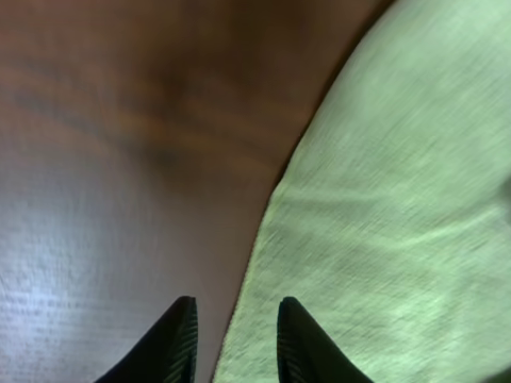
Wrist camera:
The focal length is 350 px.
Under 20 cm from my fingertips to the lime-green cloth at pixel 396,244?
yes
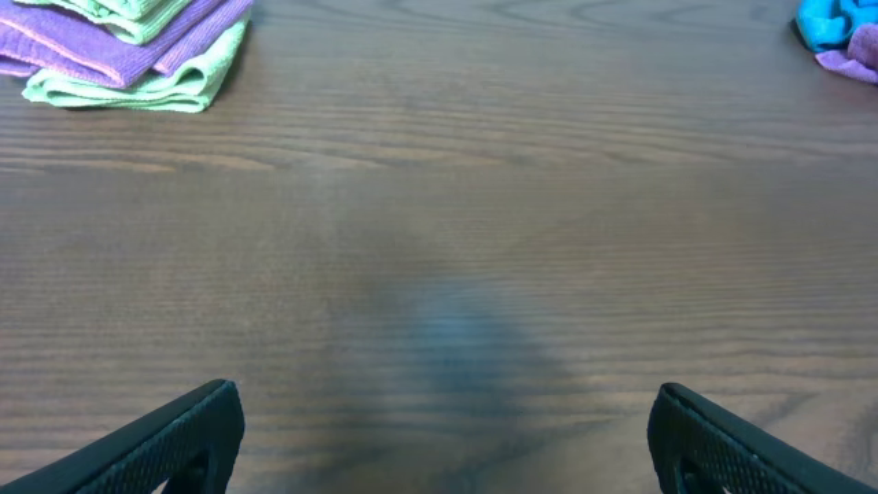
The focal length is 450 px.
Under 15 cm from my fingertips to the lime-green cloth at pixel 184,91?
no
